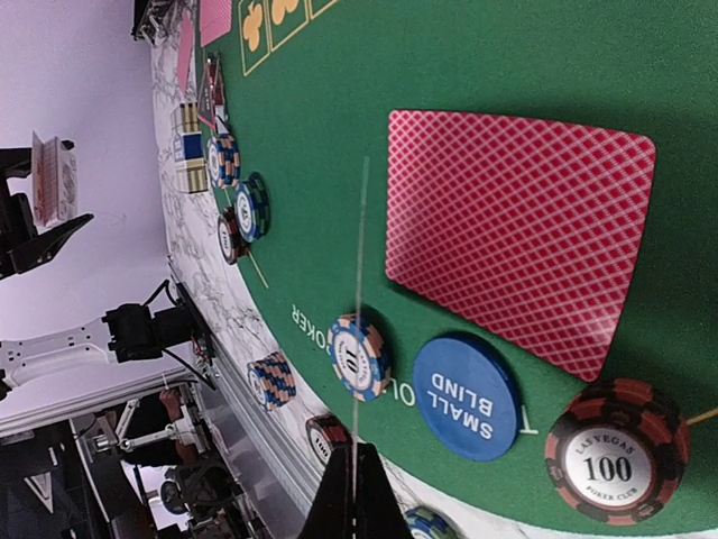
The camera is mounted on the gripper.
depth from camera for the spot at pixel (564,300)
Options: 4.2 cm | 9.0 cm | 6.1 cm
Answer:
9.0 cm
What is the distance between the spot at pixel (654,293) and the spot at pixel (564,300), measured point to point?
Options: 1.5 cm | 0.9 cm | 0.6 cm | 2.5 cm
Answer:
2.5 cm
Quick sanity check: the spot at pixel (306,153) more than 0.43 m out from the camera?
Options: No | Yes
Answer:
No
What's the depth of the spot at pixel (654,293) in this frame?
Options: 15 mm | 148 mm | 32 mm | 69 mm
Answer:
69 mm
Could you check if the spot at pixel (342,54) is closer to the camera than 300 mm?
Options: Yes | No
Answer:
Yes
